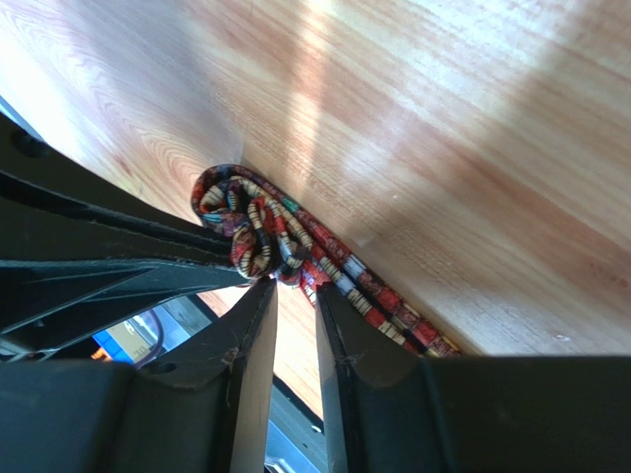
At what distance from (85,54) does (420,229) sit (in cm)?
17.8

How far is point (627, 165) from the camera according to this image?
0.065 m

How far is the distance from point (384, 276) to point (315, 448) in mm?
298

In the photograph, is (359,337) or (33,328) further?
(33,328)

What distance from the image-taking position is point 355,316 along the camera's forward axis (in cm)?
10.1

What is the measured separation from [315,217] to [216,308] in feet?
0.687

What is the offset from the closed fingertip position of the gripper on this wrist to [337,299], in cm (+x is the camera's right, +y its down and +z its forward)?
(1.3, 0.0, -3.7)

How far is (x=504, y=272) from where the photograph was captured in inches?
3.79

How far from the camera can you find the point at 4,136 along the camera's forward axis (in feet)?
0.336

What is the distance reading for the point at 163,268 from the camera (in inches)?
5.24

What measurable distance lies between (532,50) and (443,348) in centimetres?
8.8

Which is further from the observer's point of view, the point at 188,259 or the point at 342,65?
the point at 188,259

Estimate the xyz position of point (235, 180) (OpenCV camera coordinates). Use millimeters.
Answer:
(-28, -19, 146)

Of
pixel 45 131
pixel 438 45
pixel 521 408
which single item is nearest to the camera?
pixel 521 408

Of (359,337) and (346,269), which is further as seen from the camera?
(346,269)

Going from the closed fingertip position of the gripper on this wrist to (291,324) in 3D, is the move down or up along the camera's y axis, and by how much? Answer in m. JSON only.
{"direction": "down", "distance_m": 0.029}

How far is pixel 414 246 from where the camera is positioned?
0.113 metres

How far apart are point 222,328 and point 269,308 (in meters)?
0.036

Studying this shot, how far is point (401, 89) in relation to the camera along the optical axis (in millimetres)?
85

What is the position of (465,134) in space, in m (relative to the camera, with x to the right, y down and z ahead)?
(0.028, -0.019, 0.081)

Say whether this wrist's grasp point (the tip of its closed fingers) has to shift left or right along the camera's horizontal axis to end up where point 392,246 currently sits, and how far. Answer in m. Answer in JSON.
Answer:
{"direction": "right", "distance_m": 0.029}

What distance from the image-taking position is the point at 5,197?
0.347 ft

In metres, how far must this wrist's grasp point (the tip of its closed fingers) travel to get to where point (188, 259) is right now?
0.038

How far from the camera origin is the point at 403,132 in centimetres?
9.1

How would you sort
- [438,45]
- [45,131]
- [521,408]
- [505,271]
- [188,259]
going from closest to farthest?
[521,408] < [438,45] < [505,271] < [188,259] < [45,131]

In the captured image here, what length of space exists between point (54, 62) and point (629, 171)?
269 mm

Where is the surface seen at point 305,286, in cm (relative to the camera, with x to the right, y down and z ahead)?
(-0.3, 1.8, 15.1)
